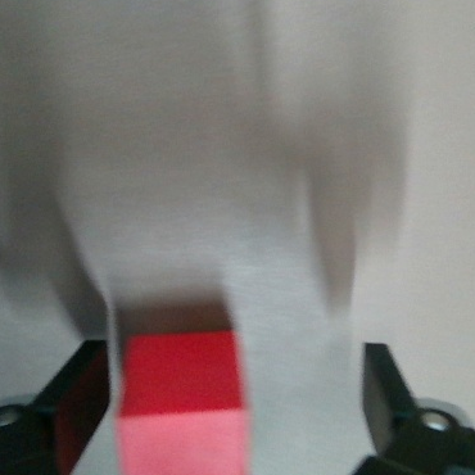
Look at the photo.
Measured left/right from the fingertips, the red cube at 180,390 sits 1.4 centimetres left.
